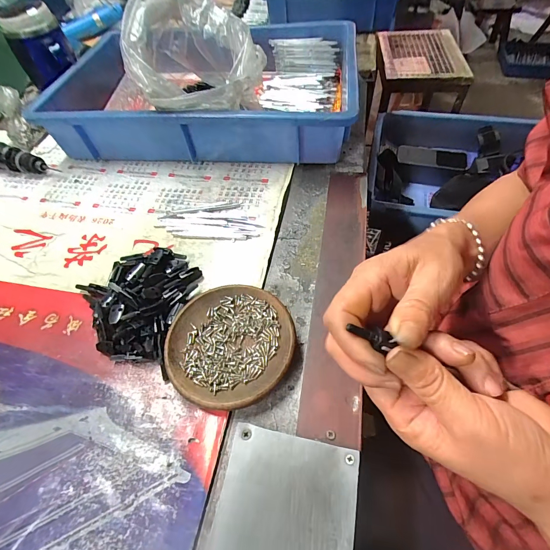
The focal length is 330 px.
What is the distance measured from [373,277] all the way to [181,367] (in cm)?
18.2

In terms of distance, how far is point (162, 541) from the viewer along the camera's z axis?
0.746 ft

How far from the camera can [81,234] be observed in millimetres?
407

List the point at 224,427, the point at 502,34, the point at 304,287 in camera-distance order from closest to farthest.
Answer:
the point at 224,427 → the point at 304,287 → the point at 502,34

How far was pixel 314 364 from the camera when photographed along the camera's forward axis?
0.955 feet

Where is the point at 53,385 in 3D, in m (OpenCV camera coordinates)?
(-0.199, 0.099, 0.295)

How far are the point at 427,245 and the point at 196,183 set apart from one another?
1.060ft

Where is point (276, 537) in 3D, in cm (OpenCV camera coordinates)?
(0.1, 17.4, 21.8)

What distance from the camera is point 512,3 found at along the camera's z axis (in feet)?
5.96

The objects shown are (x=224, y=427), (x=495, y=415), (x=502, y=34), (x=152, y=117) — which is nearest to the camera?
(x=495, y=415)

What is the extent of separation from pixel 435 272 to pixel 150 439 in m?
0.25

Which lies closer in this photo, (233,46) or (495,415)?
(495,415)

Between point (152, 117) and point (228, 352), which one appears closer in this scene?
point (228, 352)

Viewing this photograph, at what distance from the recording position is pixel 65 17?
0.83 meters

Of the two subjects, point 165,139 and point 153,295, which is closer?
point 153,295

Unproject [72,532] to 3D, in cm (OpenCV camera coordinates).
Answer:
(-14.5, 18.4, 23.5)

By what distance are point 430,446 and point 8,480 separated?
1.023ft

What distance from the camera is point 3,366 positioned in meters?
0.30

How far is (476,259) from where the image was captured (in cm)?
27.4

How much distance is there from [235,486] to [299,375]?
0.317ft

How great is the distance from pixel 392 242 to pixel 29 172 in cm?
60.7

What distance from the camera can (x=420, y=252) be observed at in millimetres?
220

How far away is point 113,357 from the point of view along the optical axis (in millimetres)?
304
